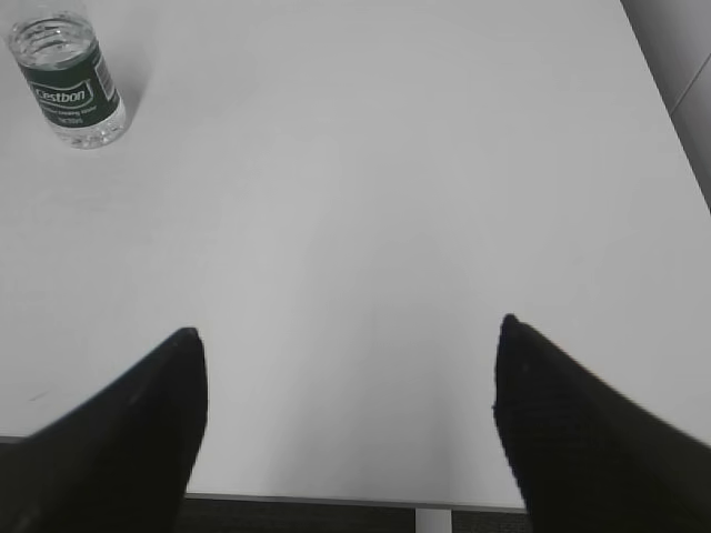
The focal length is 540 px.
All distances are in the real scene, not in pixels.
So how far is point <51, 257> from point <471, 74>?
approximately 15.5 inches
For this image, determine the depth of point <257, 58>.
approximately 20.4 inches
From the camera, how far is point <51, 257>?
approximately 14.8 inches
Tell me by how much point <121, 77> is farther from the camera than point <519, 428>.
approximately 14.9 inches
